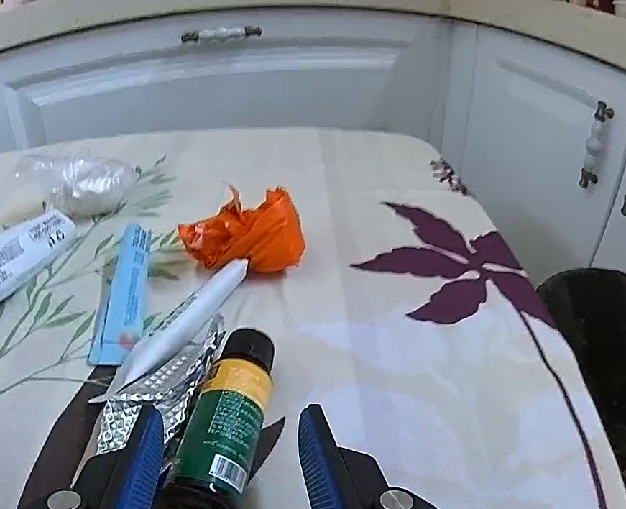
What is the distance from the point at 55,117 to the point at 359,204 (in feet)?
1.776

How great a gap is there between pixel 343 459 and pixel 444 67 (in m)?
0.807

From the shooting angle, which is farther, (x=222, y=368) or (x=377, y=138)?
(x=377, y=138)

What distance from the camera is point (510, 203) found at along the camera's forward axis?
0.687m

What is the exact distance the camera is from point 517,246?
683 millimetres

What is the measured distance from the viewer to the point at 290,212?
0.216 metres

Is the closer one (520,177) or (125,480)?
(125,480)

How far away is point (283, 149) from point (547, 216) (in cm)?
44.8

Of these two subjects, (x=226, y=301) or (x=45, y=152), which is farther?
(x=45, y=152)

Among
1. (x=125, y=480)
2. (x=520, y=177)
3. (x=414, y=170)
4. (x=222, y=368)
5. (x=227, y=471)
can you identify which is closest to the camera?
(x=125, y=480)

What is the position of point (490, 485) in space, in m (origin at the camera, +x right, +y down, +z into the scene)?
(0.065, 0.076, 0.130)

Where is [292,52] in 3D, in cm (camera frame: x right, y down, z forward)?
(-2.1, -32.5, 66.0)

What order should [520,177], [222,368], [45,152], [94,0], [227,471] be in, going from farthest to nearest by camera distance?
[520,177] → [94,0] → [45,152] → [222,368] → [227,471]

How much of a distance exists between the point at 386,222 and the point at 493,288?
0.081 m

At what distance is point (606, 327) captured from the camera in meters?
0.383

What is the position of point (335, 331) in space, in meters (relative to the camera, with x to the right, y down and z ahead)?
(0.010, 0.033, 0.191)

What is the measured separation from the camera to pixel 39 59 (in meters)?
0.521

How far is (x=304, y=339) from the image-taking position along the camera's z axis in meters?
0.186

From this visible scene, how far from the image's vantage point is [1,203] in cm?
29.7

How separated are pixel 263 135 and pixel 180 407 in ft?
1.049

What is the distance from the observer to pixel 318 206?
0.944ft

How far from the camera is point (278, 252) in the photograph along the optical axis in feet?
0.697

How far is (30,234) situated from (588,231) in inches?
24.86
